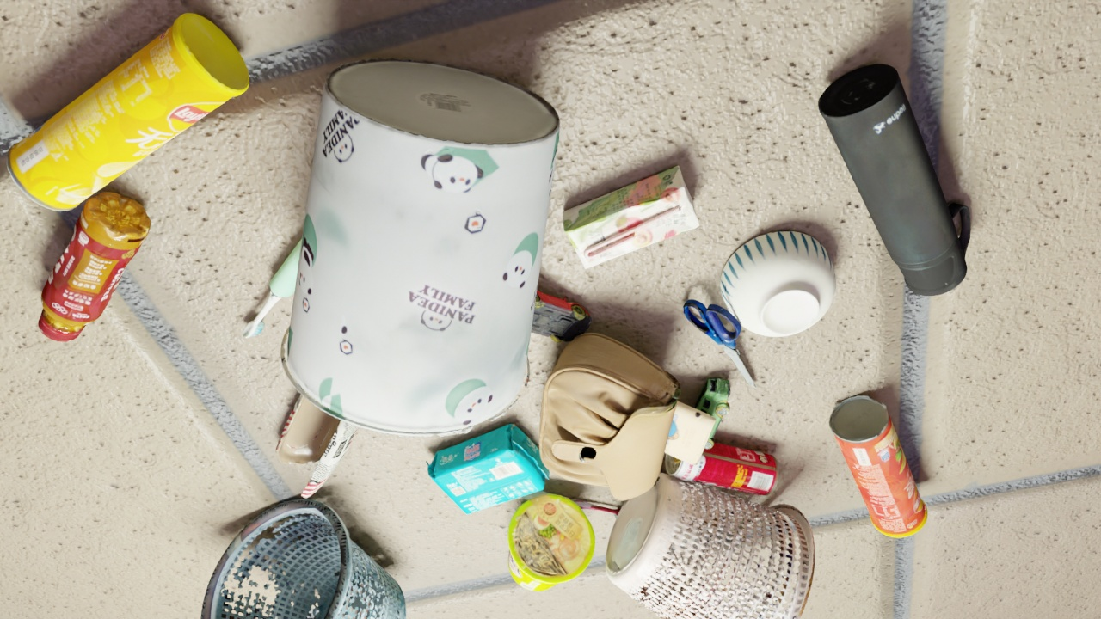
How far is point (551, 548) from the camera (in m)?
0.98
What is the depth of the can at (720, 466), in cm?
98.9
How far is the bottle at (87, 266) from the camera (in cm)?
77.2
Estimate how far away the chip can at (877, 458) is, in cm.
99.2
